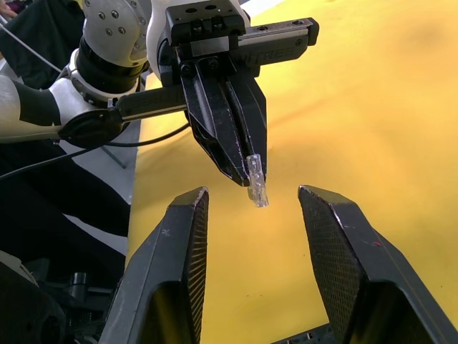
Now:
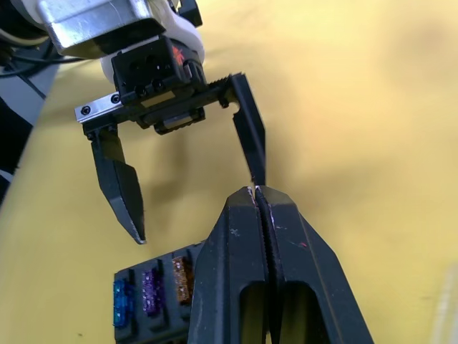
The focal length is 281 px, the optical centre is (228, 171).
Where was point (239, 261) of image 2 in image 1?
on the gripper
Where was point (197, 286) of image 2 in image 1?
on the gripper
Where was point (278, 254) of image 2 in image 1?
on the gripper
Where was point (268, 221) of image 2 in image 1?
on the gripper
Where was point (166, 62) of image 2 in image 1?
moved
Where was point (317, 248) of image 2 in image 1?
on the gripper
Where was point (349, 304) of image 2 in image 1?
on the gripper
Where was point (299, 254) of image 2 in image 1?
on the gripper
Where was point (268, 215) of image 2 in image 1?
on the gripper
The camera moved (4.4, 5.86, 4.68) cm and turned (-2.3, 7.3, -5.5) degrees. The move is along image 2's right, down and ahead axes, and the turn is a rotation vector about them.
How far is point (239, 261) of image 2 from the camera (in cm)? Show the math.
Match in image 1: it moves with the camera, so can't triangulate
Depth ≈ 6.1 cm
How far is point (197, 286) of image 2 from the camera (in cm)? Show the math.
Match in image 1: it moves with the camera, so can't triangulate
Depth ≈ 5.8 cm
